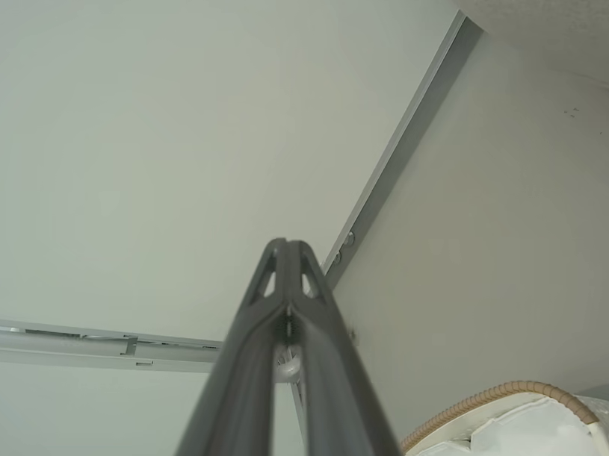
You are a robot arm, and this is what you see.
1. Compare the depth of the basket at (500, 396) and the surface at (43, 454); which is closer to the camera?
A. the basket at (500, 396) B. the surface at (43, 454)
A
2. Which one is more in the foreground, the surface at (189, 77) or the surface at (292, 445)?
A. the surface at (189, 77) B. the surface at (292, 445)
A
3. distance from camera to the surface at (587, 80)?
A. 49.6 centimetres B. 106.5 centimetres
A
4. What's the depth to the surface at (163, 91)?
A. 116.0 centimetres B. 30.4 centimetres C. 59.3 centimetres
C
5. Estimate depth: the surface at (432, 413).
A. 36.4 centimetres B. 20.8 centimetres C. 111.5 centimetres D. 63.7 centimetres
D
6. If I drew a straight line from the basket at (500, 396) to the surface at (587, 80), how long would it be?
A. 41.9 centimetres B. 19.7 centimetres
A
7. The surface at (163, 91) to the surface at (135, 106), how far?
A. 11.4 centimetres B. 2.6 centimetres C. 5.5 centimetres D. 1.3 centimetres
C
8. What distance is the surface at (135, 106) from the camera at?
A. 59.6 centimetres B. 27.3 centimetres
A
